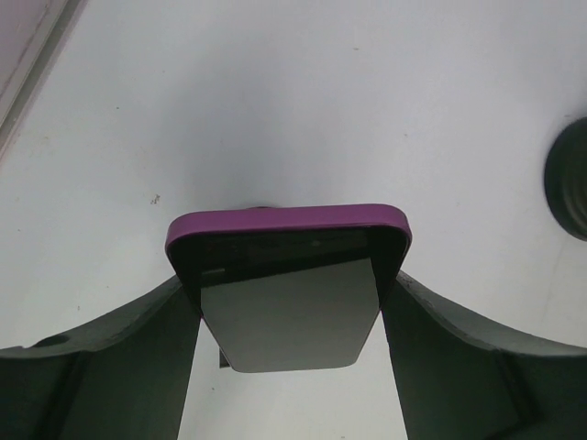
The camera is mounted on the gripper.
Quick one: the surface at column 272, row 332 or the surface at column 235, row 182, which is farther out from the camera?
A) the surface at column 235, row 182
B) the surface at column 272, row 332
A) the surface at column 235, row 182
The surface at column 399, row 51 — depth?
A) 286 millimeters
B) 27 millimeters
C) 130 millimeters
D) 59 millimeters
A) 286 millimeters
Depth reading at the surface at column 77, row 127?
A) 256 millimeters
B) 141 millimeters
A) 256 millimeters
